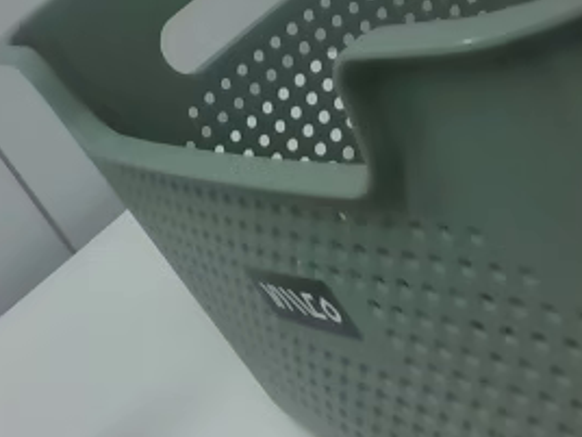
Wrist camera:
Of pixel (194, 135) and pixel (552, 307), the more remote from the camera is pixel (194, 135).
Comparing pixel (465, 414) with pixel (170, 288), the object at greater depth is pixel (170, 288).
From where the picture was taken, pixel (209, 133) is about 56.1 centimeters away.
